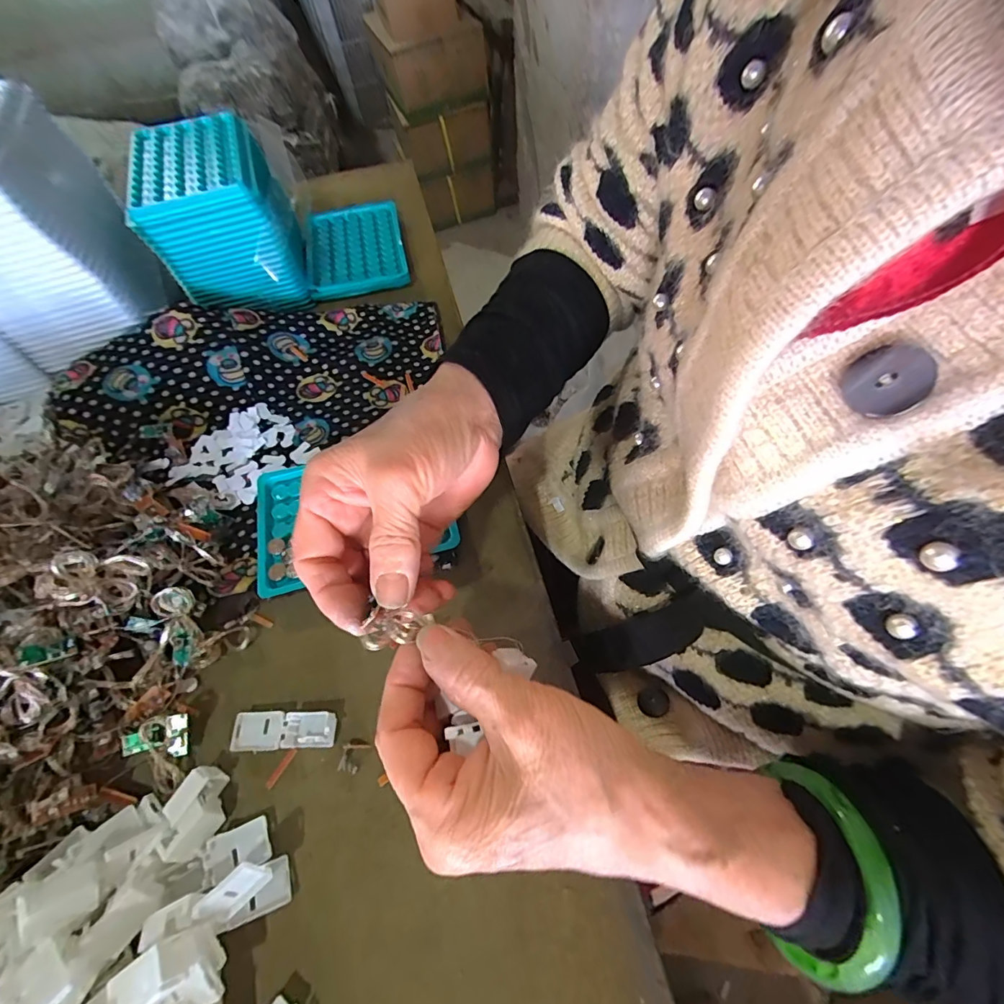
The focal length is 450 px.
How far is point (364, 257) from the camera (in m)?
0.46
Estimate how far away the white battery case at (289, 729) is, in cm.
25.1
